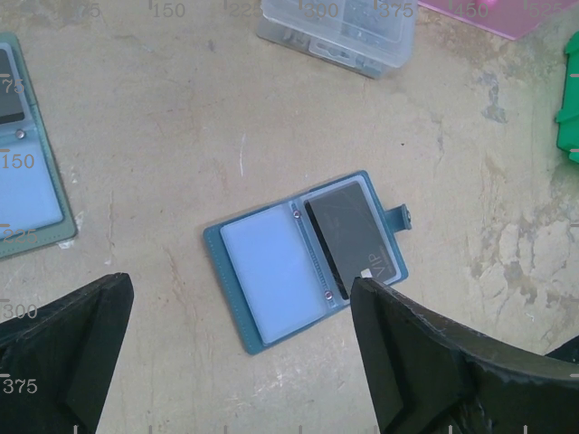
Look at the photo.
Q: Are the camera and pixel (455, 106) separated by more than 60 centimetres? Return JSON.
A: {"result": false}
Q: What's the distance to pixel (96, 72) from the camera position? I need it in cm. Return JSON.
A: {"result_cm": 29.2}
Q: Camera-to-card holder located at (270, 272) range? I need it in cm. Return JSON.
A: {"result_cm": 30.6}
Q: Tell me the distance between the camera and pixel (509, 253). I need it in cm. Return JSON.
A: {"result_cm": 40.9}
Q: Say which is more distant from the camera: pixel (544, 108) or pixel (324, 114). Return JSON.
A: {"result": "pixel (544, 108)"}
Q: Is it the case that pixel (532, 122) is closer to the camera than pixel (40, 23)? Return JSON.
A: {"result": false}
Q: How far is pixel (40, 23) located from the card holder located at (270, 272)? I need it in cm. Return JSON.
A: {"result_cm": 26.0}
